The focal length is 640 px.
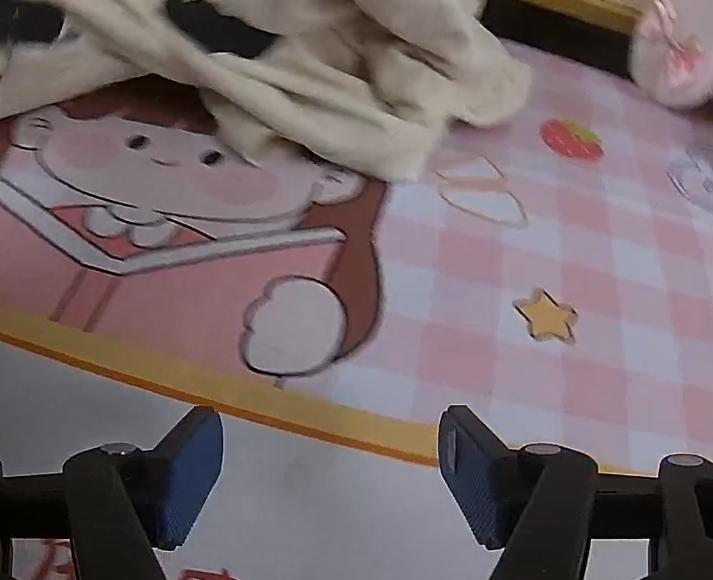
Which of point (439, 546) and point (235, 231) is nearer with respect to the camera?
point (439, 546)

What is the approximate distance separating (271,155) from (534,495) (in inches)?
8.75

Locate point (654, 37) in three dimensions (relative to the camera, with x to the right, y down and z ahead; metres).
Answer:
(0.195, -0.161, 0.370)

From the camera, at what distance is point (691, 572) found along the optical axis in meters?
0.059

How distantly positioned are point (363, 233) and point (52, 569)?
6.53 inches

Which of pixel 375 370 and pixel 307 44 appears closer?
pixel 375 370

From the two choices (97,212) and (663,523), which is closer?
(663,523)

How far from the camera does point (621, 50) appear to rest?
0.422m

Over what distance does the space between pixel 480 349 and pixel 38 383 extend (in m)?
0.146

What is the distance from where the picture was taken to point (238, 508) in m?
0.169

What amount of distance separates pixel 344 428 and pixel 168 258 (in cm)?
9.0

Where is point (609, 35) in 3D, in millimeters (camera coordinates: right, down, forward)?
(184, -180, 418)

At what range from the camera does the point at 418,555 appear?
169 millimetres

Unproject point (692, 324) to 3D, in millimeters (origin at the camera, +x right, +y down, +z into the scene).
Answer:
(141, 15, 248)

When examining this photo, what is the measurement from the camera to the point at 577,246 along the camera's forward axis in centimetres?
27.0

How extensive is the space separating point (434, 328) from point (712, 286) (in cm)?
14.3

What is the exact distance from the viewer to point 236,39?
0.846ft

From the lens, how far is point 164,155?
0.268m

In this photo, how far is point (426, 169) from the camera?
28.8 centimetres

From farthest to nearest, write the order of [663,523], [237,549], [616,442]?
[616,442] > [237,549] > [663,523]

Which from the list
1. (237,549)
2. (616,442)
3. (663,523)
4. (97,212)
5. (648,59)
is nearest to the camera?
(663,523)

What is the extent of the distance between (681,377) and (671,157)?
167 millimetres

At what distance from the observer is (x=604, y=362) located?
0.228 meters
